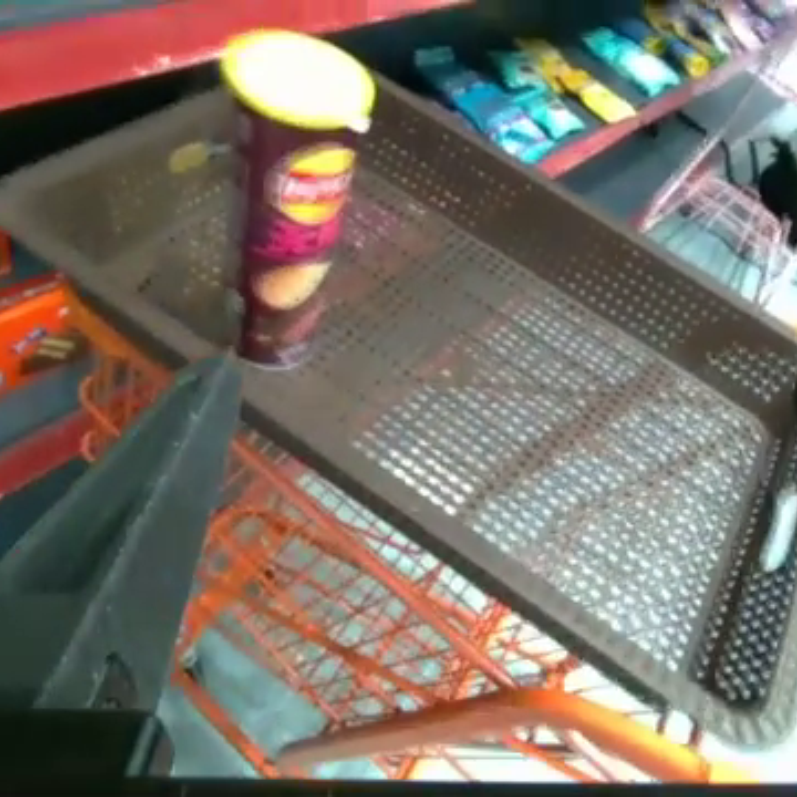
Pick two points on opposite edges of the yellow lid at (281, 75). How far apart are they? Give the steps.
Physical size ≈ 7.3 cm
Edges: (223, 61), (373, 98)
Size in the image = √((373 - 223)² + (98 - 61)²) = 154 px
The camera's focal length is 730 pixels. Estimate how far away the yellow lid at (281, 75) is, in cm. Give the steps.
Depth = focal length · physical size / size in the image = 730 · 7.3 / 154 = 34.6 cm
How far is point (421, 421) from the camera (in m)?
0.50
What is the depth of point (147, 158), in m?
0.48
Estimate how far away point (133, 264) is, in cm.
50.1
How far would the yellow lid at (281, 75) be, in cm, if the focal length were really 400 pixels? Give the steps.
Depth = focal length · physical size / size in the image = 400 · 7.3 / 154 = 19.0 cm
